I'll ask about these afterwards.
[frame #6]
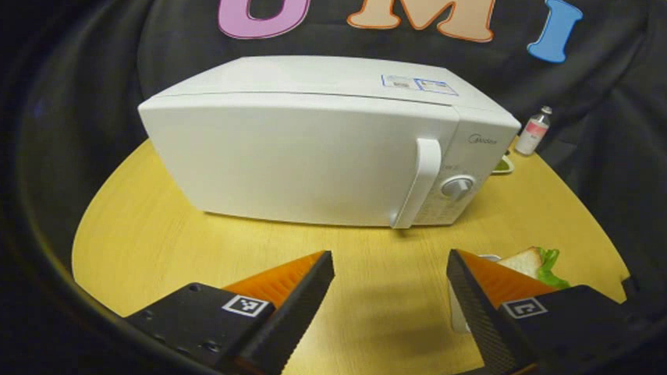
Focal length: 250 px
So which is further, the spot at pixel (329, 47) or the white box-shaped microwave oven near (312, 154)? the spot at pixel (329, 47)
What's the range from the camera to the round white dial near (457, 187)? roughly 27.0 cm
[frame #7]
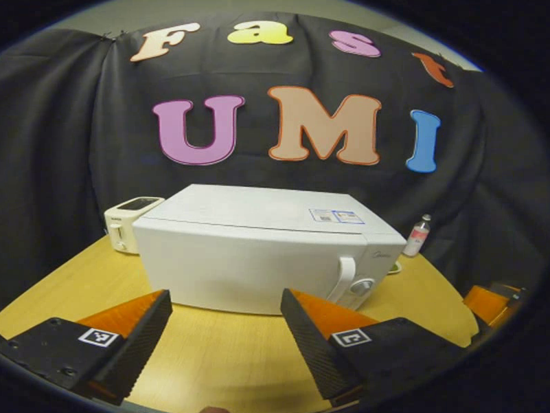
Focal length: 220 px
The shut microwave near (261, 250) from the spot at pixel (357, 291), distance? roughly 18.5 cm
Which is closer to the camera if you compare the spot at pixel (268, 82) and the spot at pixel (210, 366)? the spot at pixel (210, 366)
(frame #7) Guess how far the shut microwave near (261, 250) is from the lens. roughly 28.2 cm
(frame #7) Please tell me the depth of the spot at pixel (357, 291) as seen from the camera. roughly 32.0 cm
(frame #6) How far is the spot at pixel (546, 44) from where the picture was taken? roughly 34.8 cm
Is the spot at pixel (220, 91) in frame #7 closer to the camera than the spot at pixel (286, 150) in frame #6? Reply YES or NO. NO
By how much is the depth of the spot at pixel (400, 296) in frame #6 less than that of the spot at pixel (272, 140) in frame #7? 35.2 cm
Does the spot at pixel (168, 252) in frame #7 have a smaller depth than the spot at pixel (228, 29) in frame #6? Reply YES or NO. YES
